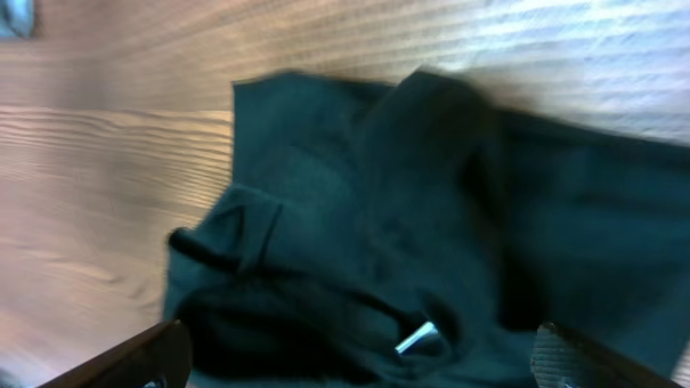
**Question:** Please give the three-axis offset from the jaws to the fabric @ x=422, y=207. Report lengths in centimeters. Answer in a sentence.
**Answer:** That's 2.7 centimeters right, 0.1 centimeters up and 7.9 centimeters forward.

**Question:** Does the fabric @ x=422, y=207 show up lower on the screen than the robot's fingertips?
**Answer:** No.

